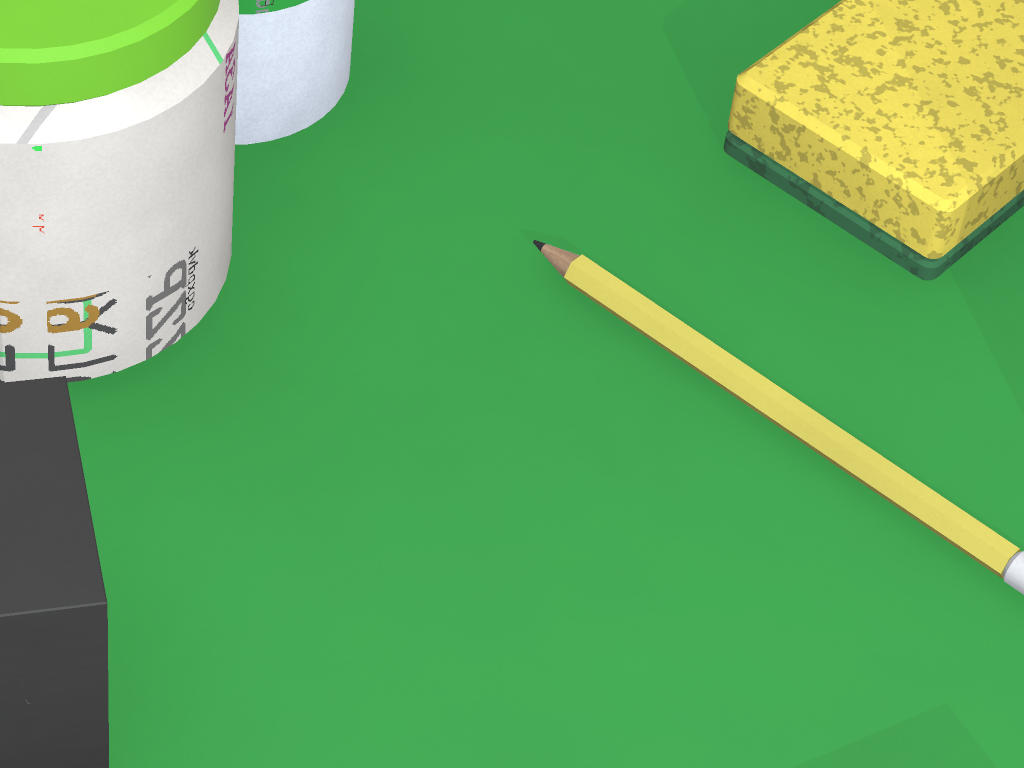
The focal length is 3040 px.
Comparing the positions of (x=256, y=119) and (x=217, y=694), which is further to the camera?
(x=256, y=119)

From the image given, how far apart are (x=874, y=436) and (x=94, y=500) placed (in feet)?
0.564

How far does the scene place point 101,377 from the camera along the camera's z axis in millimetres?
665

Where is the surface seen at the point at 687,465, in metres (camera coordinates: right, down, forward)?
(0.038, 0.018, 0.663)

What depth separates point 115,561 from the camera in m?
0.630

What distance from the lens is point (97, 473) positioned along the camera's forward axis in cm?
64.6

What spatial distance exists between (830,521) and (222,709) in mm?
140

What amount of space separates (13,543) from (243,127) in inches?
7.28

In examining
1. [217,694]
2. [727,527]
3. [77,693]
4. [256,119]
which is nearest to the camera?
[77,693]

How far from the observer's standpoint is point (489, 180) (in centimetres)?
71.9

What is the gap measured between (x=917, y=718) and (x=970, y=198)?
0.136 meters

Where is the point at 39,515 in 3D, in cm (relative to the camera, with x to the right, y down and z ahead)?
(-8.7, 2.4, 56.2)

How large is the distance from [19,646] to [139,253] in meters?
0.113

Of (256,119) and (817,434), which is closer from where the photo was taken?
(817,434)

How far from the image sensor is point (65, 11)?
0.600 m

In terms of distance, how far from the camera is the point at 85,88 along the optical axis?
60.0 centimetres

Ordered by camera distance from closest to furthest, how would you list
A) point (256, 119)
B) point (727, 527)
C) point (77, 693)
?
point (77, 693)
point (727, 527)
point (256, 119)

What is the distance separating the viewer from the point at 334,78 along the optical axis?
28.53 inches

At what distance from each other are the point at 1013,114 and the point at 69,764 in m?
0.278

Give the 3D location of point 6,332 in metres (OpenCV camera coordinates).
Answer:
(-0.107, -0.011, 0.641)

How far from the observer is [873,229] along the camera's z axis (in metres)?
0.711

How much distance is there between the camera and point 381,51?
748mm
